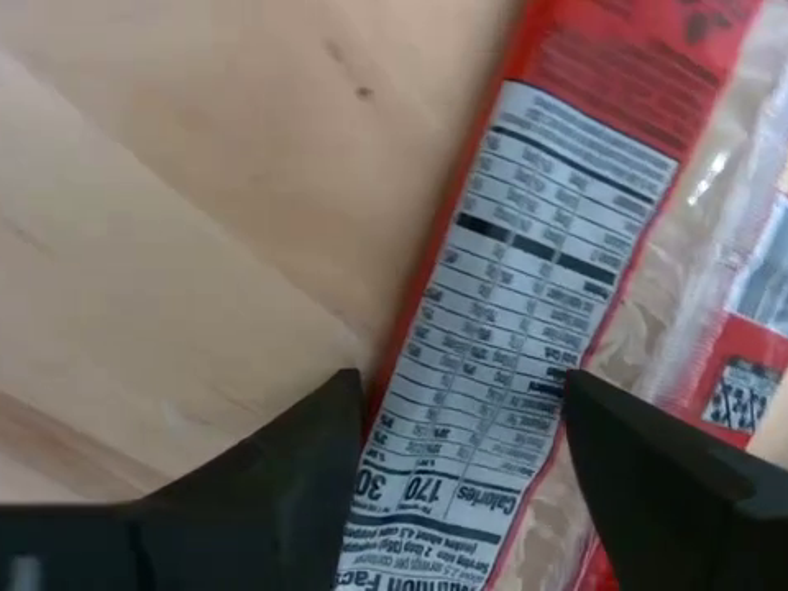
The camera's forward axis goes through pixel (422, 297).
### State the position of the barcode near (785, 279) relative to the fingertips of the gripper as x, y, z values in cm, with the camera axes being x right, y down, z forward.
(8.1, -2.3, 2.2)

